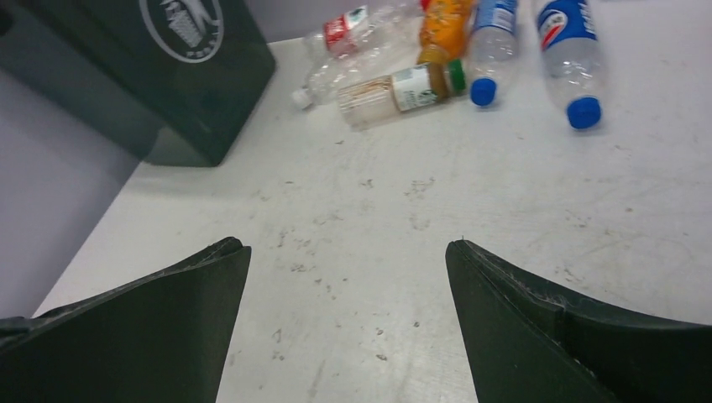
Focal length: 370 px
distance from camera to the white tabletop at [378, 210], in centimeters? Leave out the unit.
43.4
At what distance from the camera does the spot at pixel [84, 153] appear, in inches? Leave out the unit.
26.2
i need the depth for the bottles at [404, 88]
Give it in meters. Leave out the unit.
0.467
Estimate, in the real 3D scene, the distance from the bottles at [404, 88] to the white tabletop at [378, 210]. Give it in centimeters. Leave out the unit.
16.3
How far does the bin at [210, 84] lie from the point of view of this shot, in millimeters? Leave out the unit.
559
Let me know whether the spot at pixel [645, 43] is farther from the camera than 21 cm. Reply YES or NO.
YES
